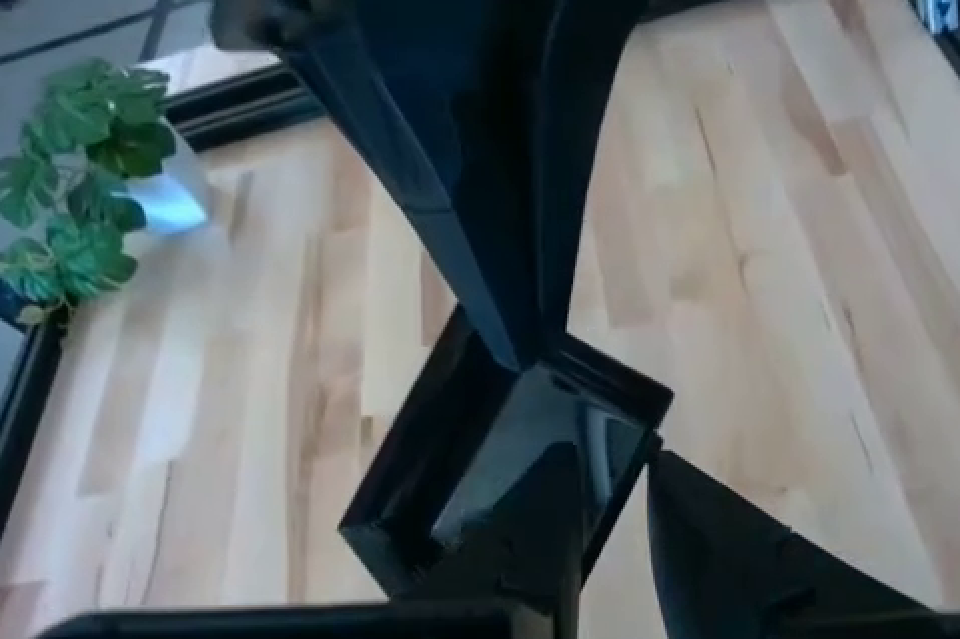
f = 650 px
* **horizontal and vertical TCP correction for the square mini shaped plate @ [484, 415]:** left by 0.026 metres, up by 0.001 metres
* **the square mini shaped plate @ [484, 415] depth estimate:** 0.129 metres
